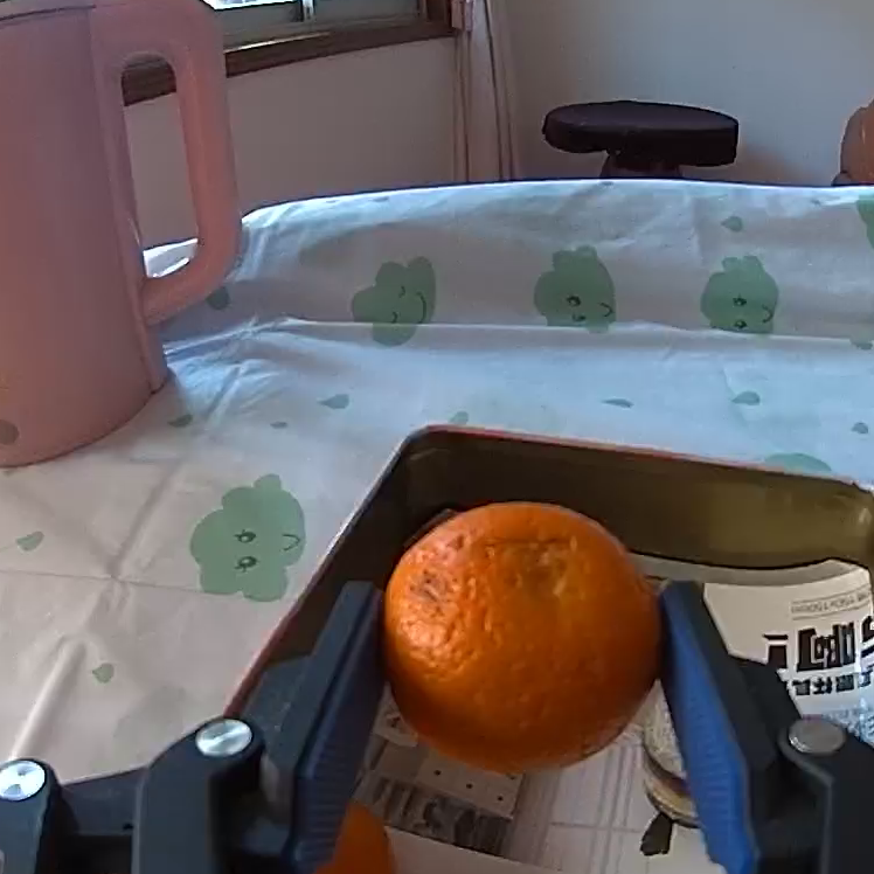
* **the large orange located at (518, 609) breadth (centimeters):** 4.2
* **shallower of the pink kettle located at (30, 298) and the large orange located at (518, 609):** large orange
